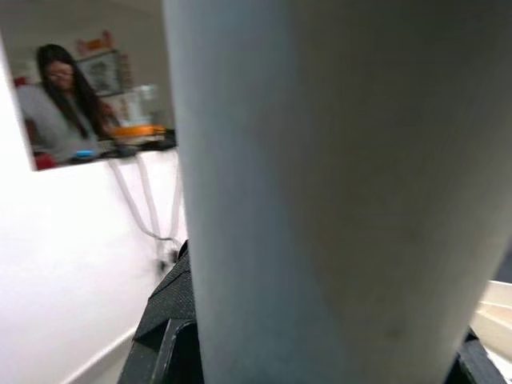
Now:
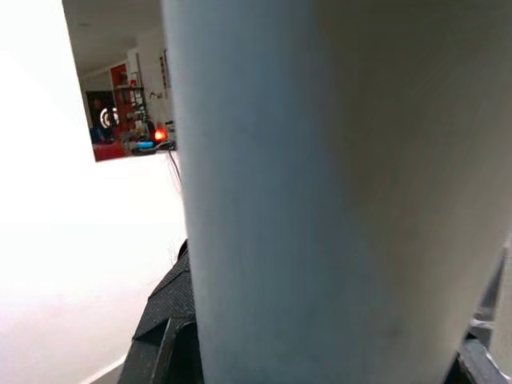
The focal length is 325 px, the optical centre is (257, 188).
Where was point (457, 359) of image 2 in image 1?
on the gripper
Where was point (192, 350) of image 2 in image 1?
on the gripper
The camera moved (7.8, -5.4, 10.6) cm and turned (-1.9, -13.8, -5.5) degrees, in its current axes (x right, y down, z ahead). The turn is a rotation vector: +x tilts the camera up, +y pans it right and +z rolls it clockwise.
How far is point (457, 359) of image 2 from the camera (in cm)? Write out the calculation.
Same point in image 1: it moves with the camera, so can't triangulate
Depth ≈ 6.4 cm
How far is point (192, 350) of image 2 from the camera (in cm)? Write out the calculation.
Same point in image 1: it moves with the camera, so can't triangulate
Depth ≈ 6.5 cm
